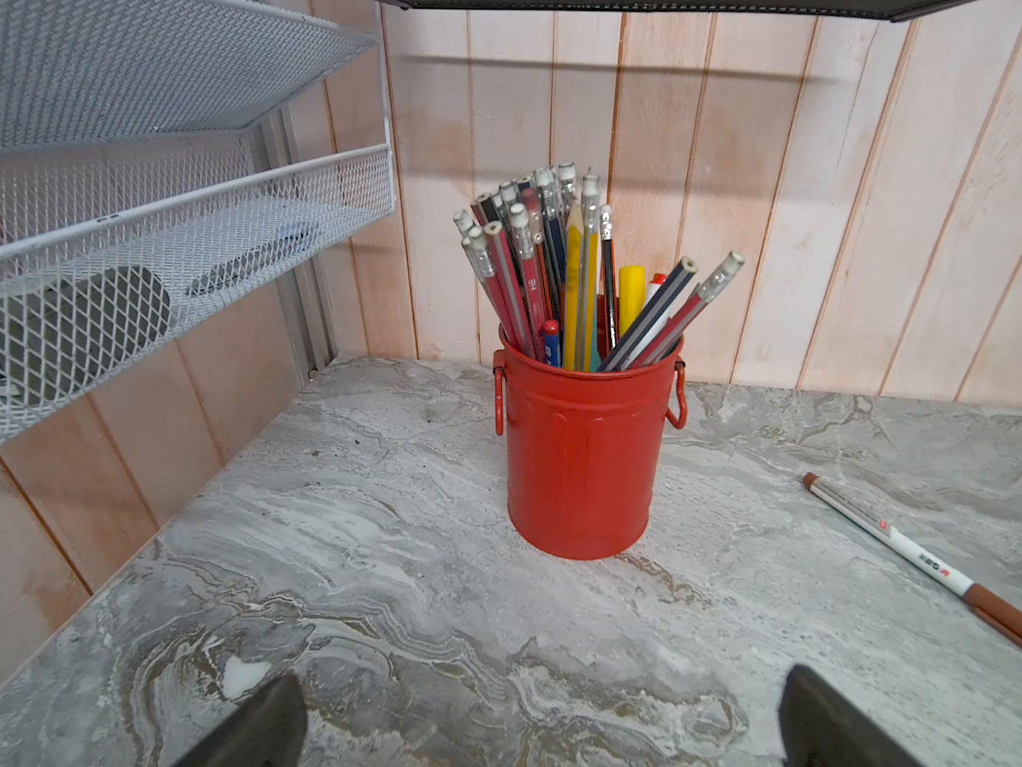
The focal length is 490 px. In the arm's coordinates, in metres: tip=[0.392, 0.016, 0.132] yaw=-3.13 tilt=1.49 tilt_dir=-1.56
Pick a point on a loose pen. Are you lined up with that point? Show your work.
Loose pen: pixel (940, 571)
Where the gripper would land if lowered straight down: below the image
Offset right in the image ≈ 0.221 m
Offset up in the image ≈ 0.129 m
Image right, in the arm's axes = (cos(yaw), sin(yaw)) = (cos(-3.13), sin(-3.13)) = (-1.000, -0.012)
Image up, in the arm's axes = (-sin(yaw), cos(yaw)) = (0.012, -1.000)
Move = offset right · image right + offset up · image up = 0.221 · (-1.000, -0.012) + 0.129 · (0.012, -1.000) = (-0.219, -0.132) m
Goal = tip + move = (0.392, 0.016) + (-0.219, -0.132) = (0.173, -0.116) m
Length of the move = √((-0.219)² + (-0.132)²) = 0.256 m
Lined up (within 0.02 m)? 0.256 ≥ 0.02, so no
